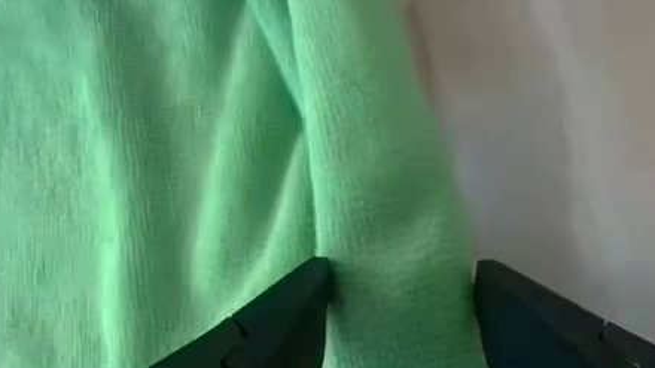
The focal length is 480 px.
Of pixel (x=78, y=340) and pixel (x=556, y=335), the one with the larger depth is pixel (x=78, y=340).
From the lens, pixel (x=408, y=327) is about 102 millimeters away.
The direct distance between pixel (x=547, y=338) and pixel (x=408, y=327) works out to 36 millimeters.
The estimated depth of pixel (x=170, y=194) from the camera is 140 millimeters.
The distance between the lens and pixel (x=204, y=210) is 136 millimeters.
